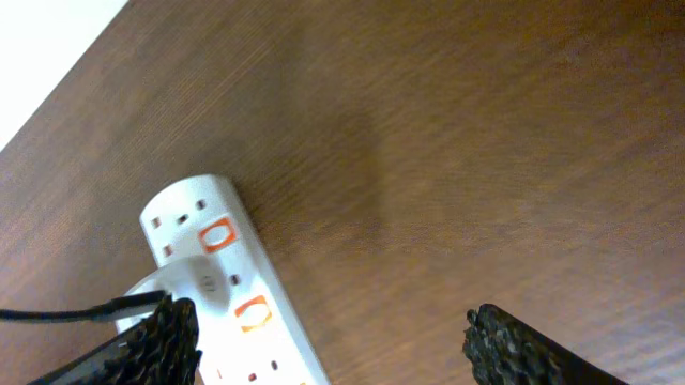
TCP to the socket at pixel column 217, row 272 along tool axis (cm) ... 9.5
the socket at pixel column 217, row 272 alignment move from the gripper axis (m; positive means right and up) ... -0.073, -0.058
